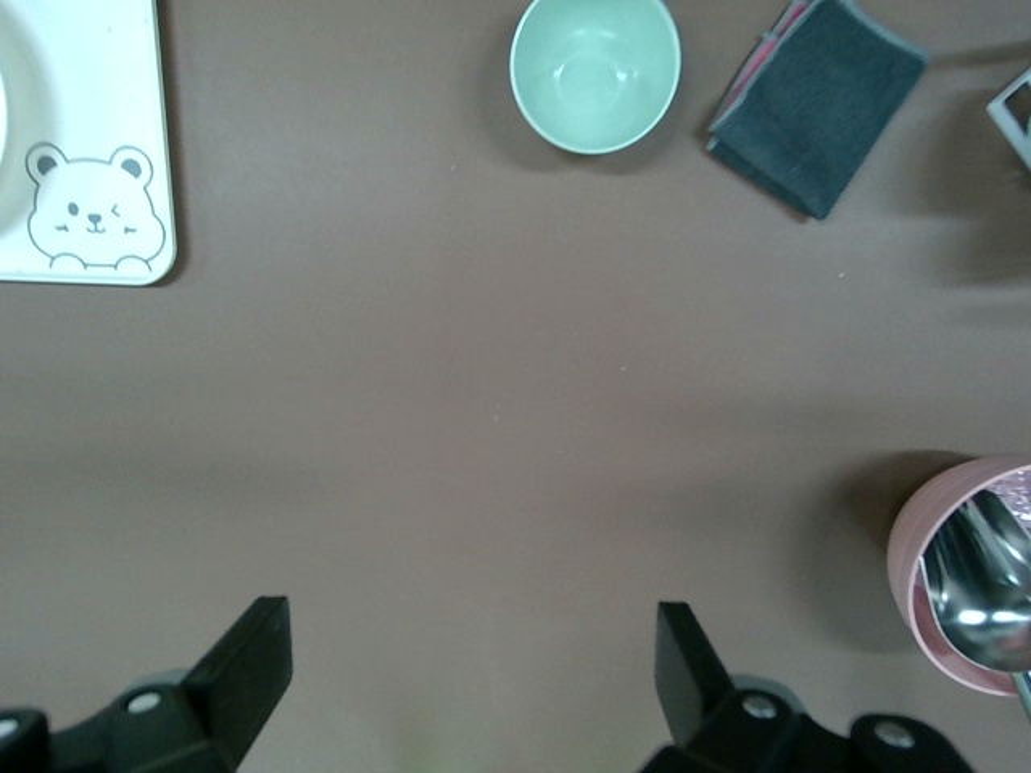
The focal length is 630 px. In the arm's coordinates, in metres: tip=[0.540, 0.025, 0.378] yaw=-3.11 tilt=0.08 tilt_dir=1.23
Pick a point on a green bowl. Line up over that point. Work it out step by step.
Green bowl: pixel (596, 63)
Where the gripper would land: (516, 372)
Gap right in the picture ≈ 0.065 m
Gap up in the picture ≈ 0.243 m
Picture right, in the arm's axes = (cos(yaw), sin(yaw)) = (cos(-3.11), sin(-3.11)) = (-1.000, -0.032)
Picture up, in the arm's axes = (-sin(yaw), cos(yaw)) = (0.032, -1.000)
Move = gap right · picture right + gap up · picture up = 0.065 · (-1.000, -0.032) + 0.243 · (0.032, -1.000) = (-0.057, -0.245) m
Target = tip + move = (0.540, 0.025) + (-0.057, -0.245) = (0.483, -0.220) m
Length of the move = √((-0.057)² + (-0.245)²) = 0.252 m
Lined up before moving (within 0.02 m)? 0.252 ≥ 0.02, so no
